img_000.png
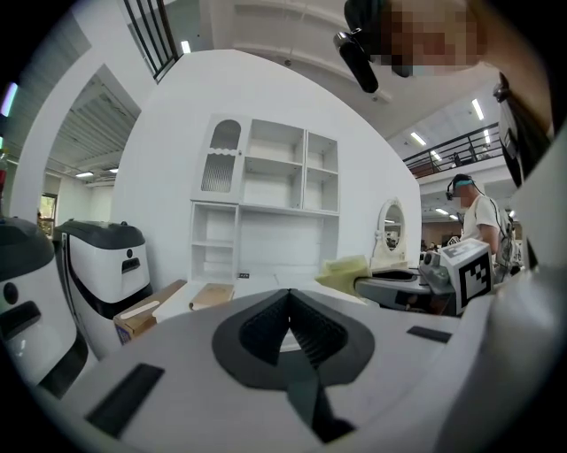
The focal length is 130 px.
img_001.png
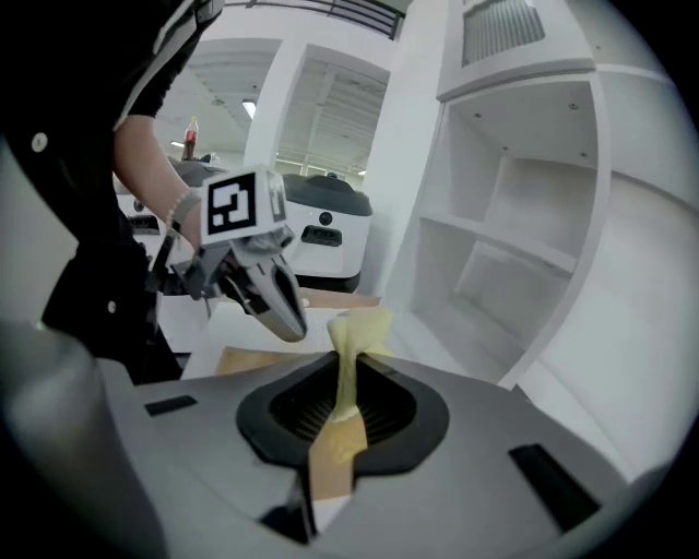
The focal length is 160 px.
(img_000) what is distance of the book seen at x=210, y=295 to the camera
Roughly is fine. 53 centimetres
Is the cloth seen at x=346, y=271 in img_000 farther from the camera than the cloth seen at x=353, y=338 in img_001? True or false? true
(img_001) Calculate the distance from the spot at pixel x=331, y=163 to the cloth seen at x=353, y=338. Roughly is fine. 550 centimetres
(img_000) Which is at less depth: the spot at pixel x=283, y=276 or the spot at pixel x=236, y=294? the spot at pixel x=236, y=294
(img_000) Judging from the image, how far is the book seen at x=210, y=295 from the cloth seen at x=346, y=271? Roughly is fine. 62 centimetres
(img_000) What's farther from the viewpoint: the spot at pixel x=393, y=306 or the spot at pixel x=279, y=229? the spot at pixel x=279, y=229
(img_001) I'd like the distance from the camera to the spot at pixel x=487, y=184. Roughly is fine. 31 centimetres
